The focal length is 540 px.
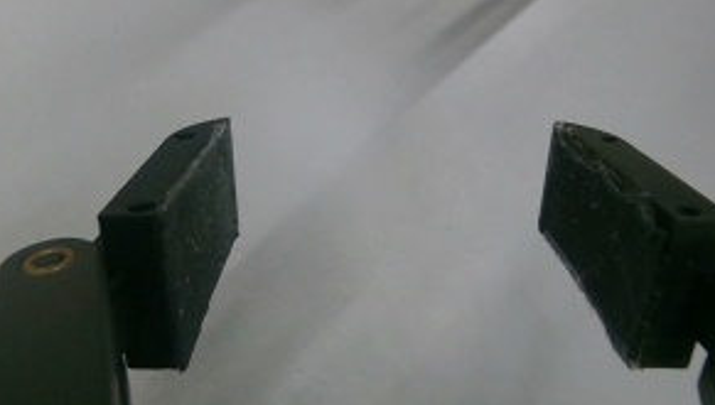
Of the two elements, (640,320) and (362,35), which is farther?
(362,35)

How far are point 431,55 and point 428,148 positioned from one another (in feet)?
0.112

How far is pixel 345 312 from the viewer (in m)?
0.135

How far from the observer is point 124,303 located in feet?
0.249

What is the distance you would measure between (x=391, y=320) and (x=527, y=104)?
0.082m

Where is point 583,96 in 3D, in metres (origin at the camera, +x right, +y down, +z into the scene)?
(0.074, -0.035, 0.173)

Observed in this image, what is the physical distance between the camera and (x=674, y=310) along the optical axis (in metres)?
0.074

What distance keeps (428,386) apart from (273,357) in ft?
0.125

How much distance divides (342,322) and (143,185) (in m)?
0.070

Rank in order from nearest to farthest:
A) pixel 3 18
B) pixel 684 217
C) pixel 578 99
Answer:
1. pixel 684 217
2. pixel 3 18
3. pixel 578 99

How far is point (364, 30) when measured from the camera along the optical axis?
0.554 ft

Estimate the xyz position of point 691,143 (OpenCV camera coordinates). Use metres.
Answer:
(0.110, -0.019, 0.173)

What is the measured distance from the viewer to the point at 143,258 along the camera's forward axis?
74mm

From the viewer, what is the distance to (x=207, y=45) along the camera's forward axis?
15.8 centimetres

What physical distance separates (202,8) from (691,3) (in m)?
0.180

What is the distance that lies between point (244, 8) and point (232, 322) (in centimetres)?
9.7

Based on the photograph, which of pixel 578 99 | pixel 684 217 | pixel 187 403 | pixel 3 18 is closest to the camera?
pixel 684 217

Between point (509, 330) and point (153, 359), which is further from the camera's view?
point (509, 330)

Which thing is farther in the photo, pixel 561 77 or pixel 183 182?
pixel 561 77

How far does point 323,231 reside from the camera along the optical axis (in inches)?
5.61

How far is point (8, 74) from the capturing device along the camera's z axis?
14.5 centimetres

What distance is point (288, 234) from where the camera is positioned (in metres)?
0.141

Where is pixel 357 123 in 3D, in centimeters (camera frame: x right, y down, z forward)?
(0.0, -2.3, 15.6)
